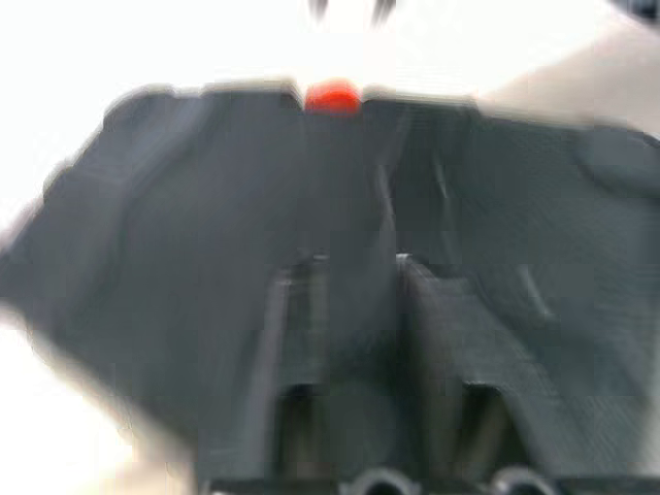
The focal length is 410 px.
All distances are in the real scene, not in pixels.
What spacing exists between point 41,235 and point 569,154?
0.20 meters

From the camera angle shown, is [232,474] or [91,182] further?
[91,182]

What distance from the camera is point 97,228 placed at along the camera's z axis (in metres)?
0.16

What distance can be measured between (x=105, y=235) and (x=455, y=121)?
0.14m

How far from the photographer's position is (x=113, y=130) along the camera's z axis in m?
0.18

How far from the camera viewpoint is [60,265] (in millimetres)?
153

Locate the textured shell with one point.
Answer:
(206, 267)

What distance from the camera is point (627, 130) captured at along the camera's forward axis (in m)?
0.16

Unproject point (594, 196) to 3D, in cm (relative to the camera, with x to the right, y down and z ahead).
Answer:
(9.1, -1.8, 13.8)

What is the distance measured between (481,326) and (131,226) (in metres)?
0.13

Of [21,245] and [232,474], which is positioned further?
[21,245]

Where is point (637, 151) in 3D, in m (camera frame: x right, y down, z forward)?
(0.115, -0.036, 0.149)

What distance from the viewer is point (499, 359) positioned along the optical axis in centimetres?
6.4

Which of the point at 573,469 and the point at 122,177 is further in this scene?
the point at 122,177

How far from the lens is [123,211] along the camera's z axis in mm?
156

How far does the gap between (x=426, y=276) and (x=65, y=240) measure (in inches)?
5.62

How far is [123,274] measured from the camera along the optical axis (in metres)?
0.14

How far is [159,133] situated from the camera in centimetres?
16.8
